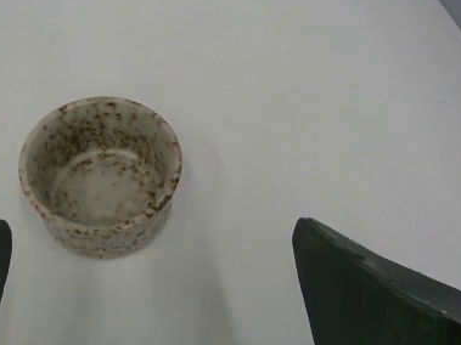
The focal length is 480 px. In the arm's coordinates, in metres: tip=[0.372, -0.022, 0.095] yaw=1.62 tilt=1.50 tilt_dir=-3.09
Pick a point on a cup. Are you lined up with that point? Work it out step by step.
Cup: at (101, 177)
Spot straight below the gripper: (153, 315)
Error right in the image ≈ -0.027 m
Error up in the image ≈ 0.068 m
Image right, in the arm's axes = (cos(yaw), sin(yaw)) = (cos(1.62), sin(1.62)) = (-0.049, 0.999)
Image up, in the arm's axes = (-sin(yaw), cos(yaw)) = (-0.999, -0.049)
Move = error right * image right + error up * image up = -0.027 * (-0.049, 0.999) + 0.068 * (-0.999, -0.049) = (-0.067, -0.030) m
Goal = tip + move = (0.372, -0.022) + (-0.067, -0.030) = (0.305, -0.052) m
Distance to move = sqrt((-0.067)^2 + (-0.030)^2) = 0.073 m
Lined up (within 0.02 m)? 0.073 >= 0.02, so no
